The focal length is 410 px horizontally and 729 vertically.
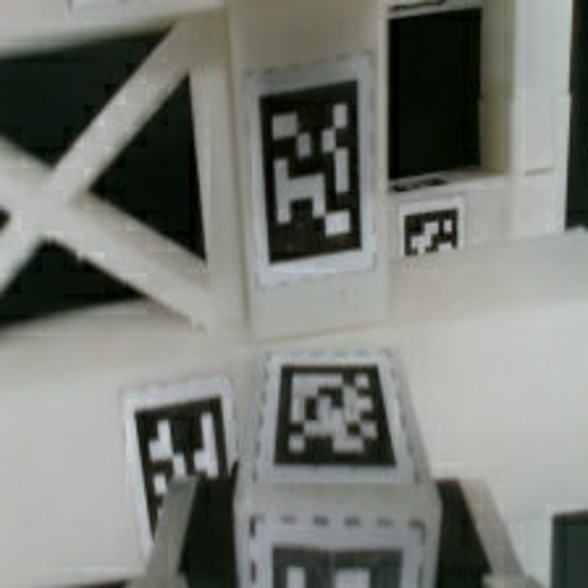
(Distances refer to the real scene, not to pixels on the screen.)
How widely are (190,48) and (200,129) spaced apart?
0.011 metres

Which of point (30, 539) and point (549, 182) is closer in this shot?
point (30, 539)

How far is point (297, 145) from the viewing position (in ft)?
0.317

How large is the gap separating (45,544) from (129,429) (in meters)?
0.029

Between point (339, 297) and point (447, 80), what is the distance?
0.106 metres

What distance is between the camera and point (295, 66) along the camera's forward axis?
94mm

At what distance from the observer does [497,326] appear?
104 millimetres

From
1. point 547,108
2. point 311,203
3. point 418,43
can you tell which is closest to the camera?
point 311,203

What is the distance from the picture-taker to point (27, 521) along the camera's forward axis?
106mm

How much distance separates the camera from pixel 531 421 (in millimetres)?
107

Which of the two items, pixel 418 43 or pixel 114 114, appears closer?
pixel 114 114

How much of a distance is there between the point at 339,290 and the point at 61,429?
0.072 m

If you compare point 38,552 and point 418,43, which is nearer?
point 38,552

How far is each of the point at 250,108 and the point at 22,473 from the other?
77mm

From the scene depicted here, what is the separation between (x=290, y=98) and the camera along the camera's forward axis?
9.5 cm

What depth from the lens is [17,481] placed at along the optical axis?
10.5cm

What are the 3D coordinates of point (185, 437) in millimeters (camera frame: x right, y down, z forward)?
(-28, 21, 104)

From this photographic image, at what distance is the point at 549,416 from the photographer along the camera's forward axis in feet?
0.351

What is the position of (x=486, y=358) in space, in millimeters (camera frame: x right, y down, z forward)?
(47, 10, 105)

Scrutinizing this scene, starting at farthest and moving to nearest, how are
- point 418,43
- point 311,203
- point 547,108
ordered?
point 418,43 → point 547,108 → point 311,203

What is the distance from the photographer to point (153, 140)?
18.1 centimetres

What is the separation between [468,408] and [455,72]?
102 millimetres

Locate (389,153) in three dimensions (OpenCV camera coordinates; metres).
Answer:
(0.040, -0.033, 0.181)
